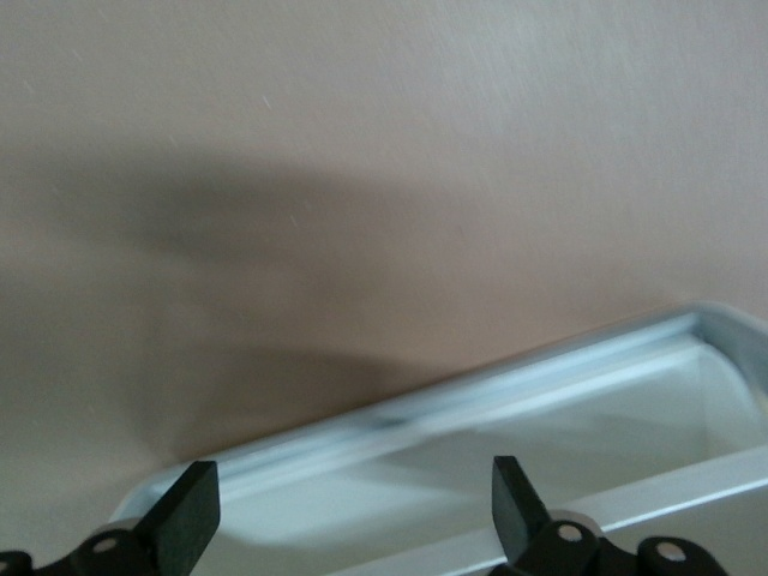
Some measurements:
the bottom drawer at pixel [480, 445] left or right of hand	right
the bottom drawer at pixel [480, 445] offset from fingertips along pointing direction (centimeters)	5
